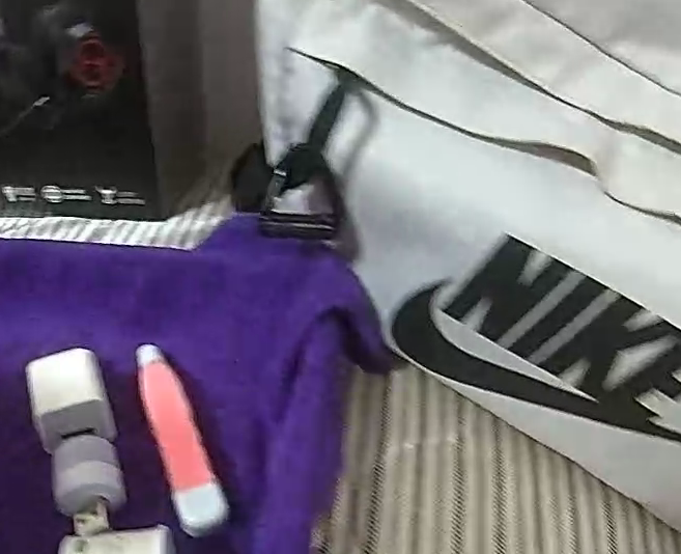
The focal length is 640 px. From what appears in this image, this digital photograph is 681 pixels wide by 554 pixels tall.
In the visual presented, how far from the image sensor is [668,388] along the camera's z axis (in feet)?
0.605

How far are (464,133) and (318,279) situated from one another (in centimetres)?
8.0

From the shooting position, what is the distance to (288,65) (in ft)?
0.752

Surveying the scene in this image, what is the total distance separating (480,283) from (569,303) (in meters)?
0.031

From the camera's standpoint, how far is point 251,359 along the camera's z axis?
0.831ft

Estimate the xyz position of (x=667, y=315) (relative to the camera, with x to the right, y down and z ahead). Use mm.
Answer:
(100, 6, 178)

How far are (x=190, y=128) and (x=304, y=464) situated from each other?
0.259 meters

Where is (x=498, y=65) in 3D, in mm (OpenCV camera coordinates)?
(56, -76, 212)

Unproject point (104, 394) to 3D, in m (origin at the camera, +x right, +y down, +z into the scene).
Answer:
(-0.086, 0.041, 0.218)

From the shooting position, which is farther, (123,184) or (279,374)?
(123,184)

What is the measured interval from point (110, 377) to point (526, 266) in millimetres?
167

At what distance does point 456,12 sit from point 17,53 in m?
0.217

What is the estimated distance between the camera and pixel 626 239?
0.185 metres

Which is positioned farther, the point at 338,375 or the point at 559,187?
the point at 338,375

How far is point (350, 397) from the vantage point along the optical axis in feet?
0.848

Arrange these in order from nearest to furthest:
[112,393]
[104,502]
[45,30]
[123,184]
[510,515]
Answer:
[104,502]
[510,515]
[112,393]
[45,30]
[123,184]

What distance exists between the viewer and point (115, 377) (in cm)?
24.8

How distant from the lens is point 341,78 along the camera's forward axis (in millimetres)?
218

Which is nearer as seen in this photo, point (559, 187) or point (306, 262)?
point (559, 187)

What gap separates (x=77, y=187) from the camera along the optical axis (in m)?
0.338

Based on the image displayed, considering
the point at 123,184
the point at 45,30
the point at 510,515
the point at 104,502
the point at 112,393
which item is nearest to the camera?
the point at 104,502

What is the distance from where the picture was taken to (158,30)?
303 millimetres

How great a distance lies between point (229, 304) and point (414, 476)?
10.2cm
